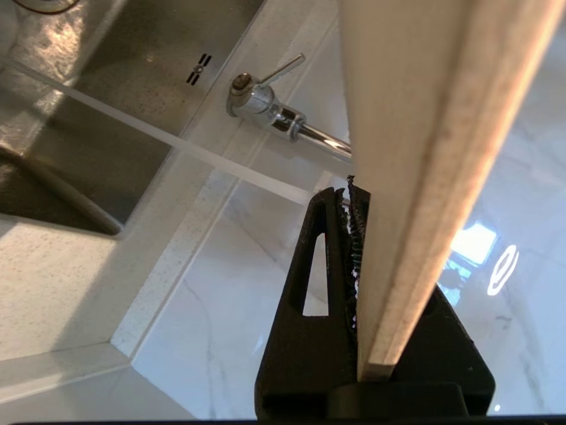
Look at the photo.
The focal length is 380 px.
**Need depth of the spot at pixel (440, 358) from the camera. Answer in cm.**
I'd estimate 7.4 centimetres.

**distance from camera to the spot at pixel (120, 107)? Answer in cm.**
I'd estimate 55.4 centimetres.

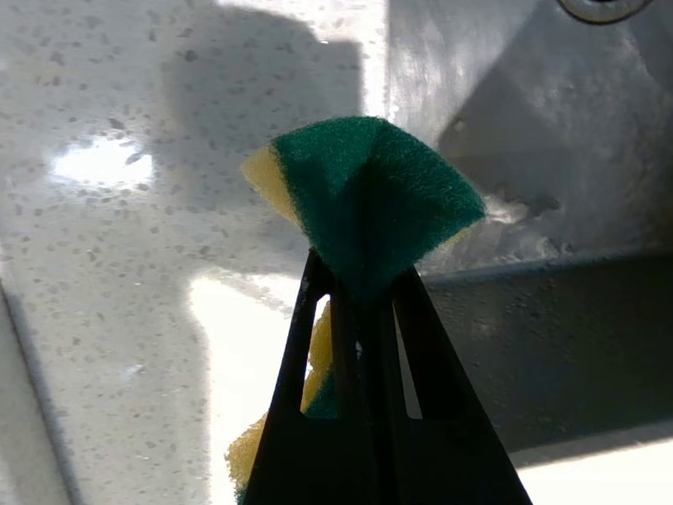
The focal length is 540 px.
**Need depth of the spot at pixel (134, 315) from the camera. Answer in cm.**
I'd estimate 21.5 centimetres.

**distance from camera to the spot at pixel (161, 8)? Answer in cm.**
I'd estimate 18.0 centimetres.

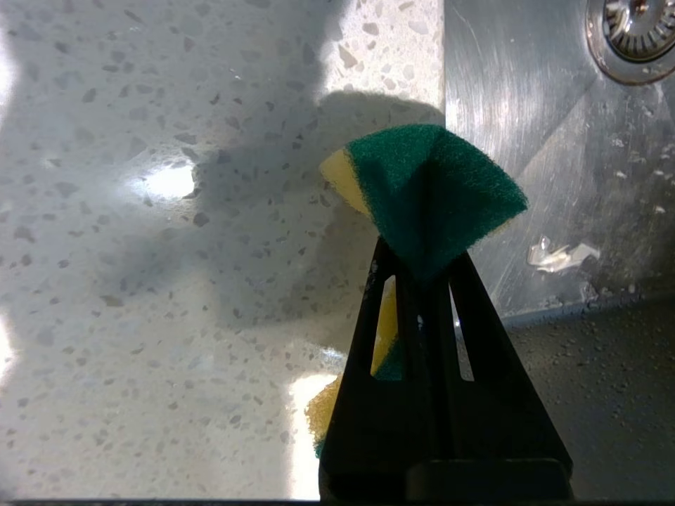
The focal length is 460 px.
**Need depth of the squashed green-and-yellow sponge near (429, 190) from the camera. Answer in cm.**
I'd estimate 10.7 centimetres.

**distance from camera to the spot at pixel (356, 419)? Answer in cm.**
I'd estimate 7.7 centimetres.

